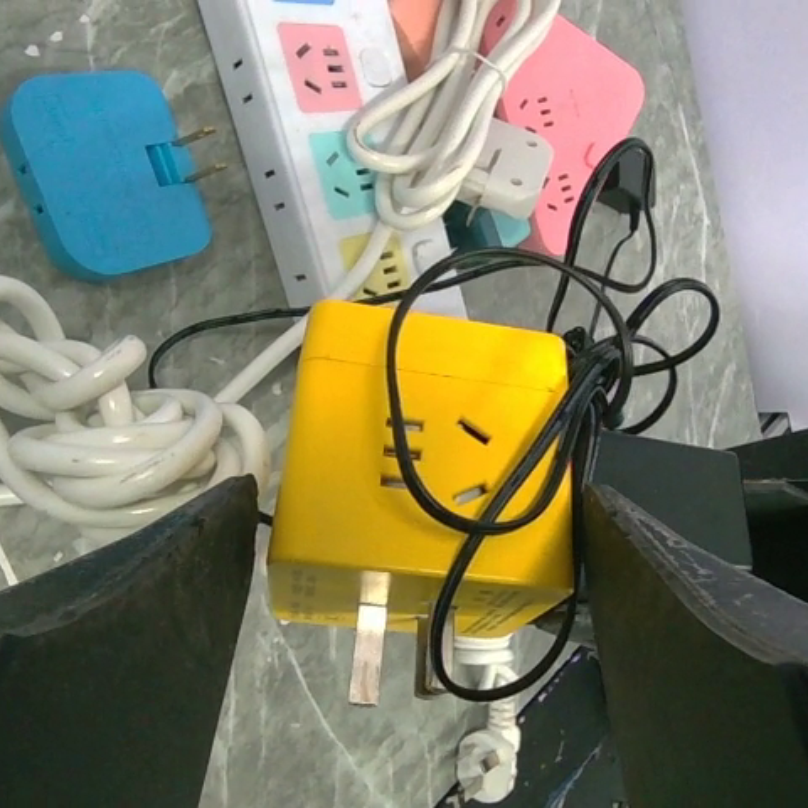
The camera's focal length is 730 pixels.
Query: If you convert top-origin pixel y to y-up coordinates using y' = height - y, which has the larger y', the plug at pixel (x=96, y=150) or the yellow cube socket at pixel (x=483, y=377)?
a: the yellow cube socket b: the plug
Result: b
Query: As the camera sees it, on which side, left or right, is the yellow cube socket free to be touched without a sideways swipe also catching the plug?
a: right b: left
Result: a
Query: If a sheet slid horizontally across the camera's lens and covered the plug before the yellow cube socket, which side did it come in from, left or right?
a: left b: right
Result: a
Query: If a photographer sorted just the yellow cube socket and the plug into near and far layers, would the plug go in the background or the foreground?
a: the background b: the foreground
Result: a
